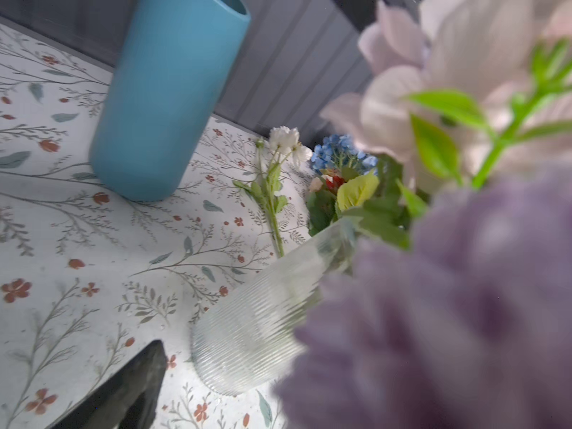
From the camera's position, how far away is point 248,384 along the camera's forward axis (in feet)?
0.72

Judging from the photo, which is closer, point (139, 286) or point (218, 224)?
point (139, 286)

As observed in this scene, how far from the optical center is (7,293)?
7.05 inches

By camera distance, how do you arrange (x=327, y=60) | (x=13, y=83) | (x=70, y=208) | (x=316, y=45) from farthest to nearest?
(x=327, y=60) → (x=316, y=45) → (x=13, y=83) → (x=70, y=208)

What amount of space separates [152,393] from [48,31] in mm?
514

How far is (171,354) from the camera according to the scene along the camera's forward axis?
0.733ft

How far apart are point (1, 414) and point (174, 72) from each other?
0.25m

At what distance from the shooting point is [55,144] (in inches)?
10.25

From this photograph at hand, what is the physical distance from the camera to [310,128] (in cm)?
64.7

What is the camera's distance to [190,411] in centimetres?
20.9

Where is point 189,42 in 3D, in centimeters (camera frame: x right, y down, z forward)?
(-7.3, -12.1, 18.0)

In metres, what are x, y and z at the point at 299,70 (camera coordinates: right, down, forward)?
(0.029, -0.286, 0.514)

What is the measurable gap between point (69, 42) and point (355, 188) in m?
0.52

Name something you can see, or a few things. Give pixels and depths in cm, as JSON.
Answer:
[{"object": "blue vase", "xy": [166, 99], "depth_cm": 20.5}]

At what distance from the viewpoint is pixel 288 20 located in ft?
1.43

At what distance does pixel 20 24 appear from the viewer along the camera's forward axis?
339 millimetres

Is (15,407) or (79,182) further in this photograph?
(79,182)

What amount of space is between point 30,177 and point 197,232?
165mm
